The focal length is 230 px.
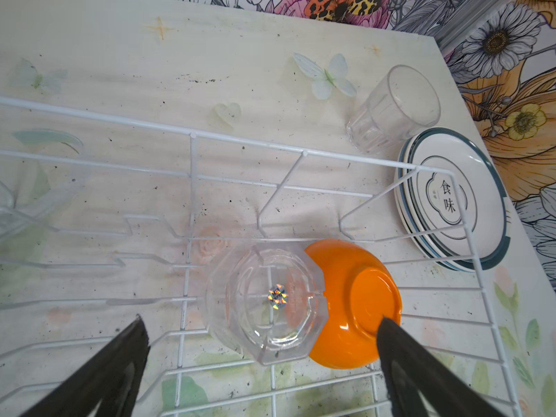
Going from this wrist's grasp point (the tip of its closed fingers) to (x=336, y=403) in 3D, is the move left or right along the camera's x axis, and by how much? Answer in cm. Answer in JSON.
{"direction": "right", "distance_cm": 6.7}

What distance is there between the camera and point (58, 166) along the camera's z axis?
20.9 centimetres

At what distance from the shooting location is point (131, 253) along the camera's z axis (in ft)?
0.70

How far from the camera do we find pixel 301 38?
0.38 metres

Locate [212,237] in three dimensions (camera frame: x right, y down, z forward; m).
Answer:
(-0.071, 0.028, 0.247)

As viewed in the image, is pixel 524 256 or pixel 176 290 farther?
pixel 524 256

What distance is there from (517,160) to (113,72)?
0.74 metres

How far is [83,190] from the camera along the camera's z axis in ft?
0.70

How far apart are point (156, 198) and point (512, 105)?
69.5 centimetres

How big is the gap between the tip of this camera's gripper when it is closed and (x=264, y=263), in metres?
0.05

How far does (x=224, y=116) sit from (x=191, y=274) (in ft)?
0.59

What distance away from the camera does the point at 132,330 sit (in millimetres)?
83

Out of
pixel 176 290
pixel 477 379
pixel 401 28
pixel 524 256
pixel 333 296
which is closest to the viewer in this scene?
pixel 333 296

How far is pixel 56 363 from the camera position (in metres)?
0.18

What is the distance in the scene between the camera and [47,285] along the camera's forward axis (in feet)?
0.61

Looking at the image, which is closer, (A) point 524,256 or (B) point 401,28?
(A) point 524,256

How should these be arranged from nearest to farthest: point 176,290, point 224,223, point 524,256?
point 176,290 < point 224,223 < point 524,256

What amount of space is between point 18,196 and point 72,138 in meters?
0.07

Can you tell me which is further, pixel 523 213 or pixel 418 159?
pixel 523 213

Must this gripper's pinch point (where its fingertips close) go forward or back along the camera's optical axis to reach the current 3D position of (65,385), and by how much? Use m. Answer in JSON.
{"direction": "back", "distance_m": 0.035}

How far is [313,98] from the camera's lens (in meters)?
0.35

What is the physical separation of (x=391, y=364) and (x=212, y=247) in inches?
7.49

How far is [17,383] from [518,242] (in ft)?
2.25

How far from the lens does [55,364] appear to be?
0.582ft

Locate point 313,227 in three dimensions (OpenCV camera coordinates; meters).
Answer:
(0.043, 0.021, 0.297)

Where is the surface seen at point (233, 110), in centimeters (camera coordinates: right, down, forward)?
(-5.9, -11.9, 29.7)

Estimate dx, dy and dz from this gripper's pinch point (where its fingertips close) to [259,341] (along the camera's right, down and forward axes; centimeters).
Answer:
(-0.4, 2.2, 3.9)
